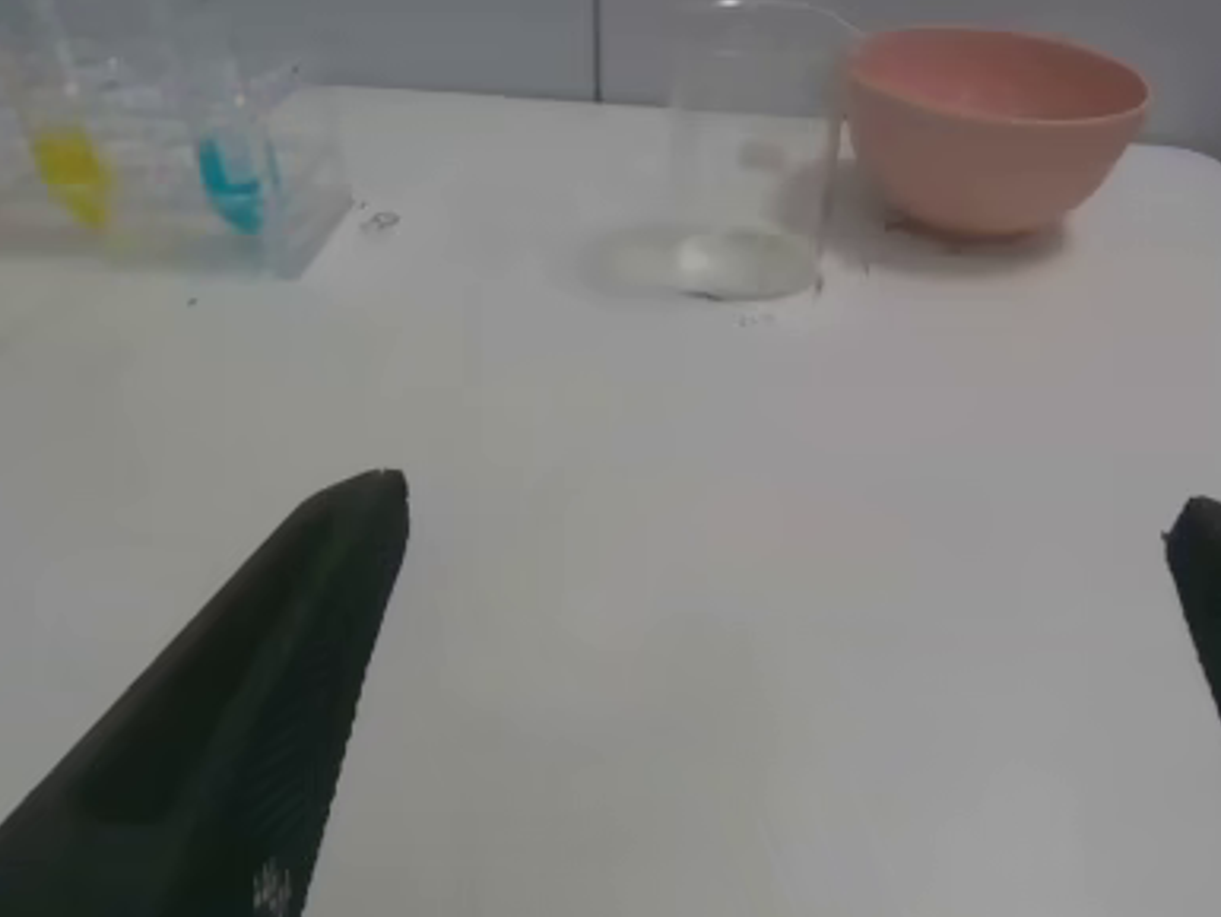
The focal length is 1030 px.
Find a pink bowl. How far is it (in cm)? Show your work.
Pixel: (1019, 160)
Endpoints: (854, 133), (1133, 133)
Apparent span = 1133 - 854 = 279 px
True span ≈ 12.5 cm
Depth = focal length × true span / apparent span = 1030 × 12.5 / 279 = 46.1 cm
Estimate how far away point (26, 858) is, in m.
0.070
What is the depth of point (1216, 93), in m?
0.621
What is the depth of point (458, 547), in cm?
33.2
